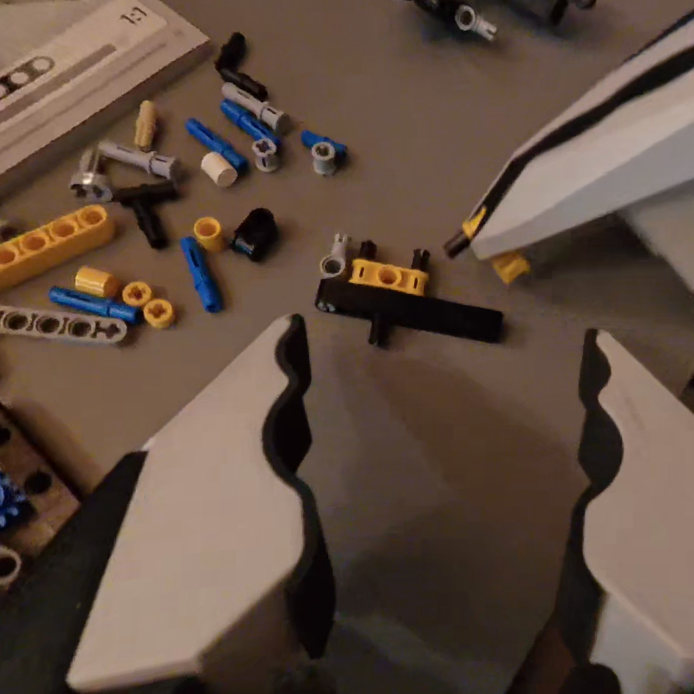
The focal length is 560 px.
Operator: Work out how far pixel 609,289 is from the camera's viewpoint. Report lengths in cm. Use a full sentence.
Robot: The range from the camera to pixel 609,289 is 17.1 cm.
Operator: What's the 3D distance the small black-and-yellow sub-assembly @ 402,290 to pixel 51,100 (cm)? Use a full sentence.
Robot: The distance of the small black-and-yellow sub-assembly @ 402,290 from pixel 51,100 is about 12.5 cm.
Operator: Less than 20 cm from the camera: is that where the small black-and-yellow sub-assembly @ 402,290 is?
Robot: Yes
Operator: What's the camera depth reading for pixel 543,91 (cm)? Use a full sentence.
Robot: Looking through the camera, pixel 543,91 is about 20.6 cm away.
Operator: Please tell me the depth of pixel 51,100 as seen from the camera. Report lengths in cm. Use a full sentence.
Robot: The z-distance from the camera to pixel 51,100 is 20.1 cm.
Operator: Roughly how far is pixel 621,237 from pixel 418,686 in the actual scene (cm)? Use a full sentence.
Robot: Pixel 621,237 and pixel 418,686 sit about 15.0 cm from each other.
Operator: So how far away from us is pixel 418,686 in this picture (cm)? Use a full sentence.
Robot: From where the picture was taken, pixel 418,686 is about 12.9 cm away.
